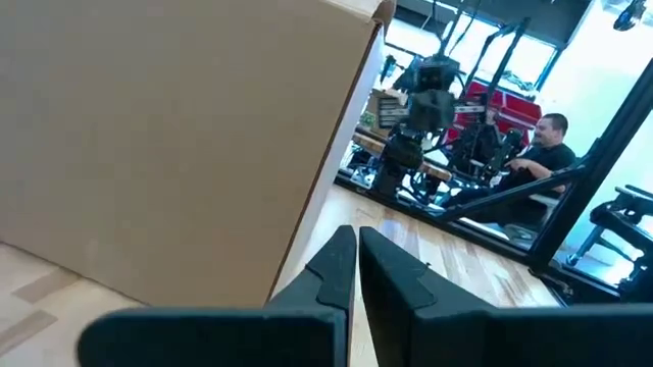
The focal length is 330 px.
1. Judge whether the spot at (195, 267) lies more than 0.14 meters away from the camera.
yes
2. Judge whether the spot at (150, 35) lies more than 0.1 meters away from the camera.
yes
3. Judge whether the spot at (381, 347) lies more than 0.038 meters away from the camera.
yes
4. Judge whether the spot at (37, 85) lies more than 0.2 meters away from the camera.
yes
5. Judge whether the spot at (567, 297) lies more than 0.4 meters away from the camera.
yes
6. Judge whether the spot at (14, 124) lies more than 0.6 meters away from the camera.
no
